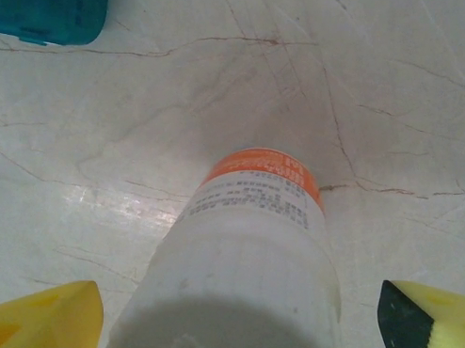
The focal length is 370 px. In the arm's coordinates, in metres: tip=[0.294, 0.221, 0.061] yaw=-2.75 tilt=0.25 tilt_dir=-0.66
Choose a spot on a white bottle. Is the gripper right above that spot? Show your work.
White bottle: at (233, 305)
Going straight down, the gripper lands at: (255, 222)
Error right in the picture ≈ 0.003 m
Error up in the picture ≈ 0.019 m (measured in the arm's xy plane; from this camera angle, the point appears below the landing spot)
Picture right, in the arm's axes = (cos(yaw), sin(yaw)) = (cos(-2.75), sin(-2.75)) = (-0.924, -0.382)
Picture up, in the arm's axes = (-sin(yaw), cos(yaw)) = (0.382, -0.924)
Move = error right × picture right + error up × picture up = 0.003 × (-0.924, -0.382) + 0.019 × (0.382, -0.924) = (0.004, -0.019) m
Target = tip + move = (0.294, 0.221) + (0.004, -0.019) = (0.298, 0.202) m
Distance to move = √(0.004² + (-0.019)²) = 0.019 m
Lined up (within 0.02 m)? 0.019 < 0.02, so yes
